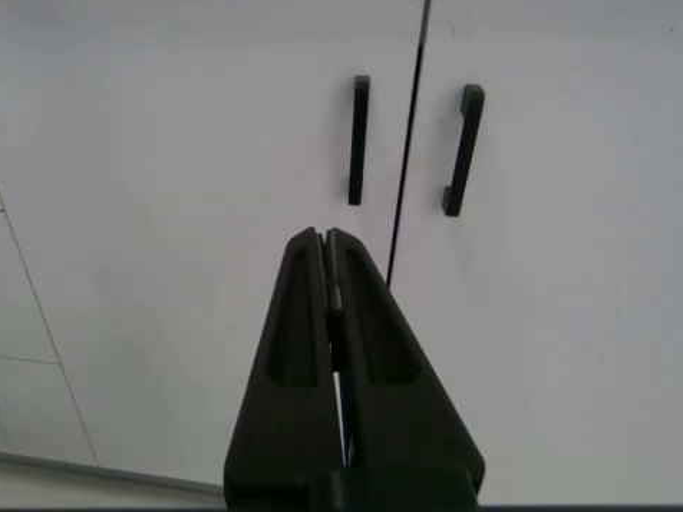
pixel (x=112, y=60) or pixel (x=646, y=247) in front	pixel (x=112, y=60)
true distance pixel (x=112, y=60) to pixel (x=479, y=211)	13.0 in
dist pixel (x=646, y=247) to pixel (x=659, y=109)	4.7 in
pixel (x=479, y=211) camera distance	16.4 in
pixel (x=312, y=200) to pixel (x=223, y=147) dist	3.6 in
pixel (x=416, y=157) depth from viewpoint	15.4 in
